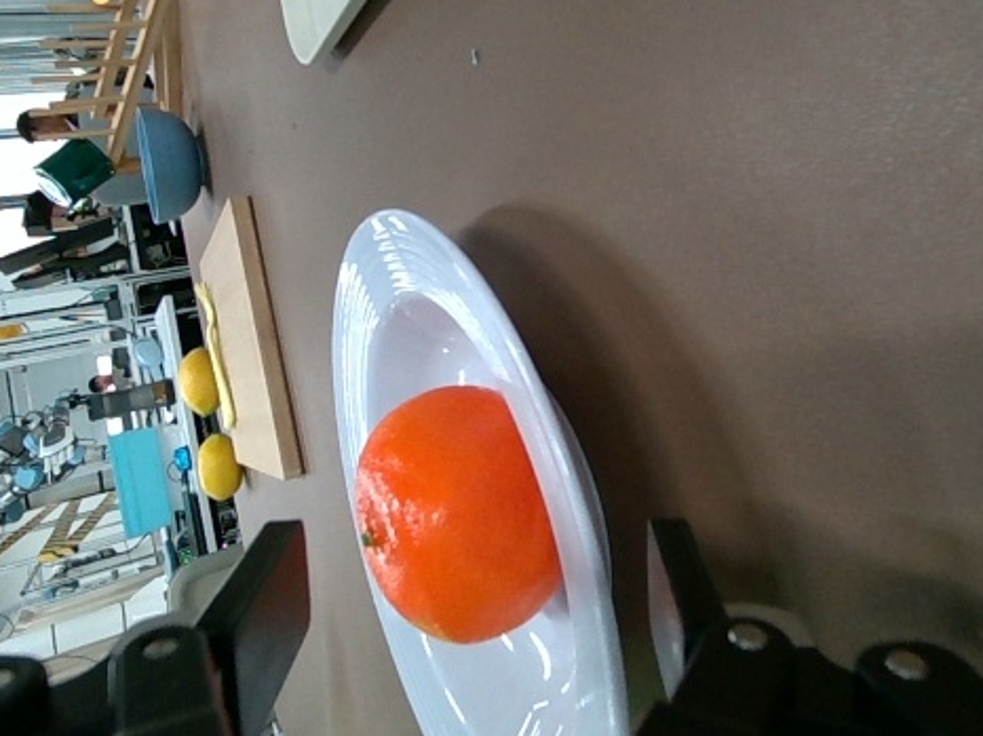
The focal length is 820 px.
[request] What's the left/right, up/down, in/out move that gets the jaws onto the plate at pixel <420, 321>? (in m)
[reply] left by 0.028m / up by 0.019m / forward by 0.137m
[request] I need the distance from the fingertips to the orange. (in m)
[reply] about 0.054m
